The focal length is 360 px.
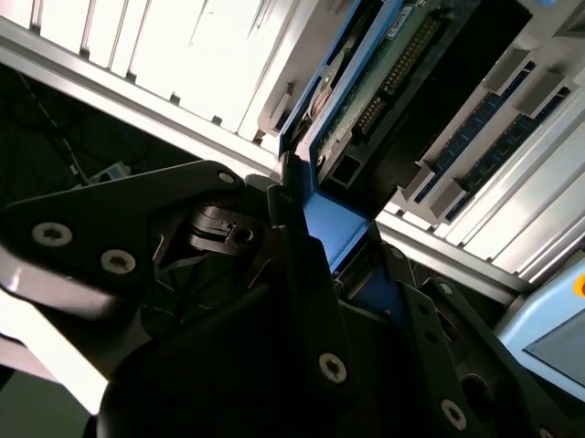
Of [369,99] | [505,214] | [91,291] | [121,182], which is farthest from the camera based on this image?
[505,214]

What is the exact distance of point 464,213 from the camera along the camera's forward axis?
0.36 meters

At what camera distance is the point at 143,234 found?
76 mm

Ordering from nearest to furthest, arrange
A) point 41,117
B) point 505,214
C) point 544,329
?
1. point 505,214
2. point 544,329
3. point 41,117

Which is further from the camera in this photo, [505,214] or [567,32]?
[505,214]

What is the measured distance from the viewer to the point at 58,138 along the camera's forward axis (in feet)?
3.88

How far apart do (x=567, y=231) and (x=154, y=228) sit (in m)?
0.43

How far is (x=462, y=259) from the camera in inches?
15.46

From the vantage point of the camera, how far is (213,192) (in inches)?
3.99

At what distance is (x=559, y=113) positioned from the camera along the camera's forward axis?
1.024ft

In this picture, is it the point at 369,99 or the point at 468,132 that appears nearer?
the point at 369,99

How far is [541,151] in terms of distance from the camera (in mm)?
329

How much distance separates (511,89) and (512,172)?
0.314ft

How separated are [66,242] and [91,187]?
0.063 ft

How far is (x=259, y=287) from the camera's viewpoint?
0.09 meters

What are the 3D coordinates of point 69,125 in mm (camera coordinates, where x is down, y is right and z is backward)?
(-300, -721, -1166)

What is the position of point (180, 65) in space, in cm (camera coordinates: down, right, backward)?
(-12.7, -9.3, -30.1)

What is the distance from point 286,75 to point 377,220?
0.17 m

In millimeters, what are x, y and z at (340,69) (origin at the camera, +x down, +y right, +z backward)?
(-72, 24, -175)

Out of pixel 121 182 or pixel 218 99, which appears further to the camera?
pixel 218 99

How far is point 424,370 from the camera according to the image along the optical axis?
0.244 feet

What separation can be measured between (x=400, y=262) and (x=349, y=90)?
70mm

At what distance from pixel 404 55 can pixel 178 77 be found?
0.804 feet
